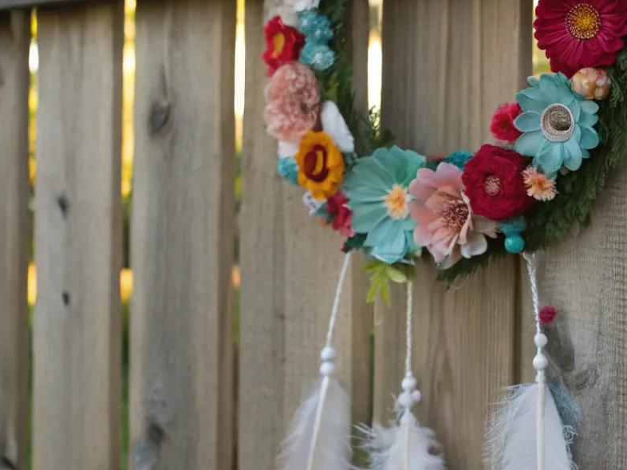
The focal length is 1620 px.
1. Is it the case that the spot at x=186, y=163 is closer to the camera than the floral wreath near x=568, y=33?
Nope.
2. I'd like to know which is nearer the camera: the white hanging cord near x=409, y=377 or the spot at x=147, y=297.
The white hanging cord near x=409, y=377.
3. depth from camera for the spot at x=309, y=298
134.8 cm.
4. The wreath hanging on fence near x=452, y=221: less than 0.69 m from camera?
Nope.
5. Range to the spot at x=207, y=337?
141.5 cm.
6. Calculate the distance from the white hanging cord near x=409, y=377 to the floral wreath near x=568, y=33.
29.5 cm.
